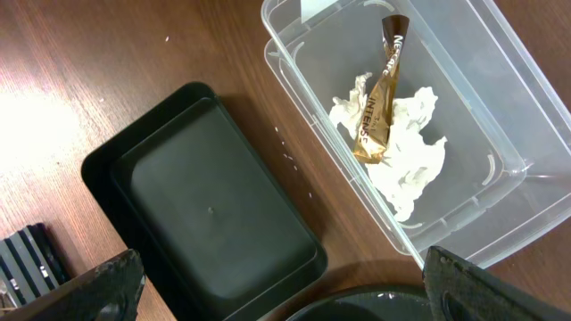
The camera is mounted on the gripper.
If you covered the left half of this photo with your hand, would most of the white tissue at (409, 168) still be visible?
yes
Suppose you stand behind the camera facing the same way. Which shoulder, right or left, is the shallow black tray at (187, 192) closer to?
left
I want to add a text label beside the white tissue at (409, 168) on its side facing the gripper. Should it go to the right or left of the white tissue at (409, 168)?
left
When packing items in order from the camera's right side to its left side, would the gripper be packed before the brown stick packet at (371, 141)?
no
